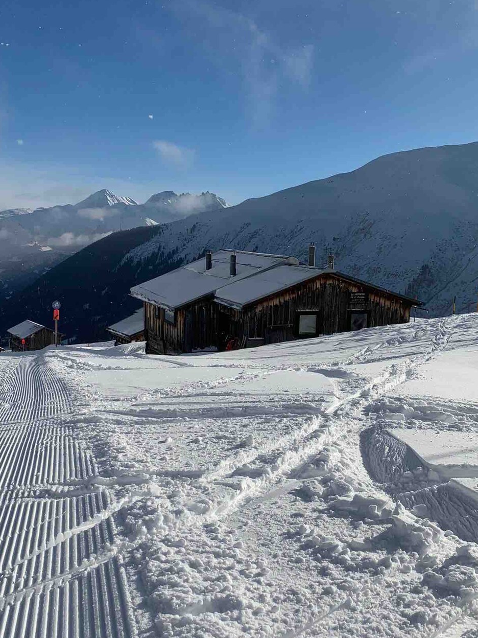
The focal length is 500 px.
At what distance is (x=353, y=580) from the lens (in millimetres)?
3237

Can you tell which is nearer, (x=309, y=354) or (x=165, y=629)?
(x=165, y=629)

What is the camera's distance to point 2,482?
16.8 ft

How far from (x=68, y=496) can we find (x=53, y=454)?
1.36m

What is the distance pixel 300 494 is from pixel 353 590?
4.77 ft

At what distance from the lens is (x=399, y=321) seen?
24.1m

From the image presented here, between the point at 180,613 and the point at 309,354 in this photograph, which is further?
the point at 309,354

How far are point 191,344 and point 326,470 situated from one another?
18.1m

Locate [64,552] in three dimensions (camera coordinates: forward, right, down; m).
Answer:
(3.67, -1.33, 1.78)

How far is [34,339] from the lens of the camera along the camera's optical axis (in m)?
51.7

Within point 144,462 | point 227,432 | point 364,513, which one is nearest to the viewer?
point 364,513

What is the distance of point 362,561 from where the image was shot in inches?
136

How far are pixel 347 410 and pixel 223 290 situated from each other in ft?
52.2

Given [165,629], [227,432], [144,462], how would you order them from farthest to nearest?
[227,432] > [144,462] > [165,629]

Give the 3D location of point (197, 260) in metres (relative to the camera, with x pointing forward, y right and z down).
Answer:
(31.25, -2.60, -3.56)

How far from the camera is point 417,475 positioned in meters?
4.88

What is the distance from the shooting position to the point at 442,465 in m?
4.95

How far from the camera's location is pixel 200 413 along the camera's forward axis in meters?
7.46

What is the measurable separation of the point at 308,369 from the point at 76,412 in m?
5.42

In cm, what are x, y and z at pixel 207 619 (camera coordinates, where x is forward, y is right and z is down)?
(285, -19, 179)

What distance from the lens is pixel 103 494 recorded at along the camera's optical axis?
4628mm

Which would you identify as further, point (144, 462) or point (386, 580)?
point (144, 462)

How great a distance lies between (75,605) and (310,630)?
4.82ft
